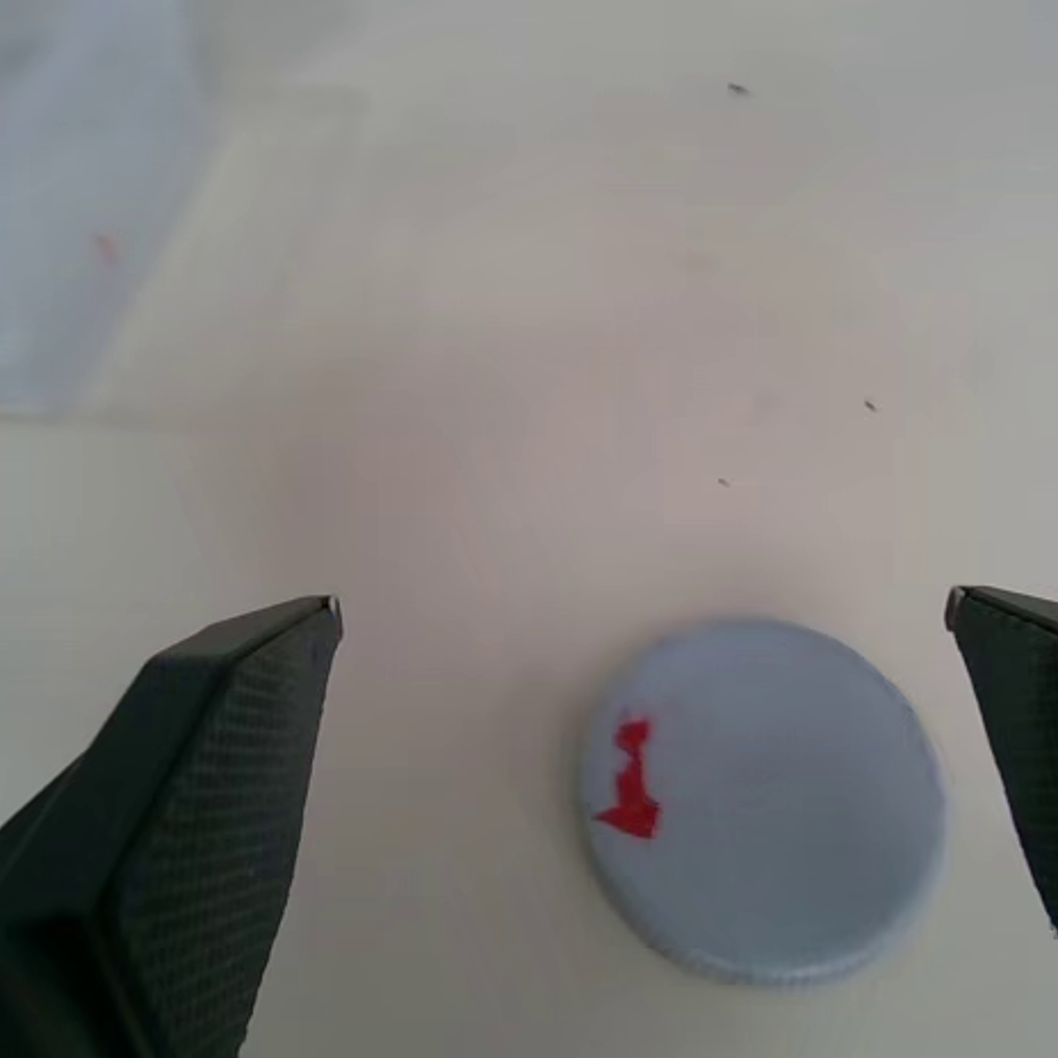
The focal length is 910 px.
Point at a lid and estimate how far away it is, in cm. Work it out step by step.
Position in the image: (764, 796)
Edges: (578, 801), (945, 801)
Span in the image = 945 - 578 = 367 px
Actual span ≈ 5.0 cm
Distance = focal length · actual span / span in the image = 910 · 5.0 / 367 = 12.4 cm
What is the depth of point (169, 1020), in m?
0.061
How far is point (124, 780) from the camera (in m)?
0.063
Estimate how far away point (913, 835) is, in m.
0.119
